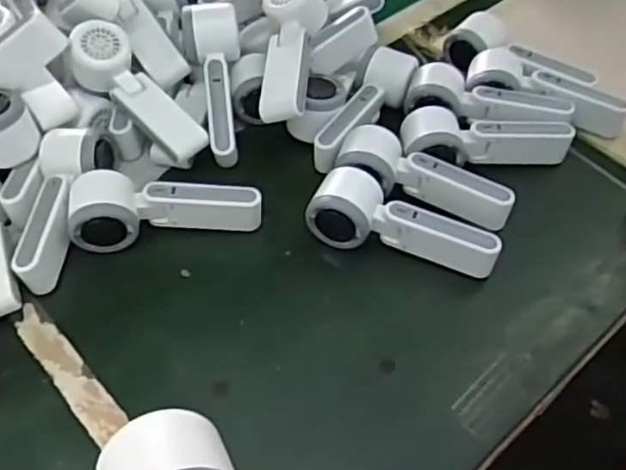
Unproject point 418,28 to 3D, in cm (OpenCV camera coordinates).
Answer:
(13.0, -25.5, 80.5)

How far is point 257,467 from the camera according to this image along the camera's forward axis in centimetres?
48.2

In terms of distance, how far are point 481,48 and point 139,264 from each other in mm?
423

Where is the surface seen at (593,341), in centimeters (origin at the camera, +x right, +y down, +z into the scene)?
(23.0, 8.7, 53.3)

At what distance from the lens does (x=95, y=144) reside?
1.986 feet

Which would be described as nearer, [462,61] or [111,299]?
[111,299]

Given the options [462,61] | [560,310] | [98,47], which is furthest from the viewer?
[462,61]

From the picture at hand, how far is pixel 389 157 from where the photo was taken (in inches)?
24.37

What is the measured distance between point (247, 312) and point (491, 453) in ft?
0.73

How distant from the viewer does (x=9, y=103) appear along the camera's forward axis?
58.1 cm

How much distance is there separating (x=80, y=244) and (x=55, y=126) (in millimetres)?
125

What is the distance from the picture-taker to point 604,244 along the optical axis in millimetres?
590

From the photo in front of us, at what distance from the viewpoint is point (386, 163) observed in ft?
1.98

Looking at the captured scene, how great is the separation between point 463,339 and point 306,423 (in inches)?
5.80

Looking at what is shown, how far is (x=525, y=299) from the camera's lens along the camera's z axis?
55.7 centimetres

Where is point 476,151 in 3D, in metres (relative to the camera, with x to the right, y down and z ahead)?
(0.161, -0.082, 0.641)

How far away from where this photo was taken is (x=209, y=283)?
57.7cm

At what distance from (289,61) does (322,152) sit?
9.4 centimetres

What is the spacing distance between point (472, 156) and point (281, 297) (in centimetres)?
24.1

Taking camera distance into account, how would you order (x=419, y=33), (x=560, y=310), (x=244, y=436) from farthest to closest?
(x=419, y=33)
(x=560, y=310)
(x=244, y=436)

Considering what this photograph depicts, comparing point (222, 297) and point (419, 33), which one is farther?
point (419, 33)

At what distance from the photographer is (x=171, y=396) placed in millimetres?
510

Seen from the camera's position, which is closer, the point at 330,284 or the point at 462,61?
the point at 330,284
